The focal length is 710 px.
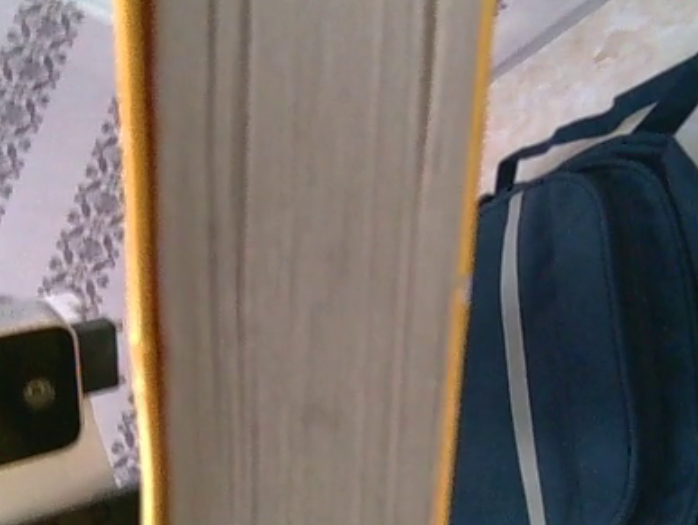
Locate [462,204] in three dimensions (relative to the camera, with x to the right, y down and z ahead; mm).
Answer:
(7, -4, 48)

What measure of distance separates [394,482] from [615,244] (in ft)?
1.21

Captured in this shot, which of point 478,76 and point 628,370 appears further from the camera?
point 628,370

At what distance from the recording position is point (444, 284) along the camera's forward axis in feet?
0.16

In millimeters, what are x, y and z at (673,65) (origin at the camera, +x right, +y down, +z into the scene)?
(233, -140, 538)

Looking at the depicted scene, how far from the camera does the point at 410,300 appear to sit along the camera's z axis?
0.157ft

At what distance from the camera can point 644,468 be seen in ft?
1.11

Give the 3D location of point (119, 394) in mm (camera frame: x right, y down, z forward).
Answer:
(-267, 154, 803)

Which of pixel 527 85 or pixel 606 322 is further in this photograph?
pixel 527 85

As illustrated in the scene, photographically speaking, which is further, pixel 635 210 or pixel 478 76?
pixel 635 210

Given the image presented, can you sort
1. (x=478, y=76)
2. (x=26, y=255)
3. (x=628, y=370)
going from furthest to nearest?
(x=26, y=255)
(x=628, y=370)
(x=478, y=76)

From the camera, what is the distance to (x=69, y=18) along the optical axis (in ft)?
2.83

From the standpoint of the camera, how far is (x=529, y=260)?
0.43 metres

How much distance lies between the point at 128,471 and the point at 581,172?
0.60 meters

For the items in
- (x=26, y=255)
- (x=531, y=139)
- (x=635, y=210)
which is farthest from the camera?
(x=26, y=255)

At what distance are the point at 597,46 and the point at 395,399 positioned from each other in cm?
66.3

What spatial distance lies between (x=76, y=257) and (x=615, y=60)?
0.60m

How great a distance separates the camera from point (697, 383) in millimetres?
340

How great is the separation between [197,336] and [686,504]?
0.35m

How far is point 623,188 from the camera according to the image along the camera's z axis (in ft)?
1.37

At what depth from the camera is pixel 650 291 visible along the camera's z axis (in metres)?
0.37

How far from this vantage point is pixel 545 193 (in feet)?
1.46

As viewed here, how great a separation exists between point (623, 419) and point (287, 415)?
1.102ft
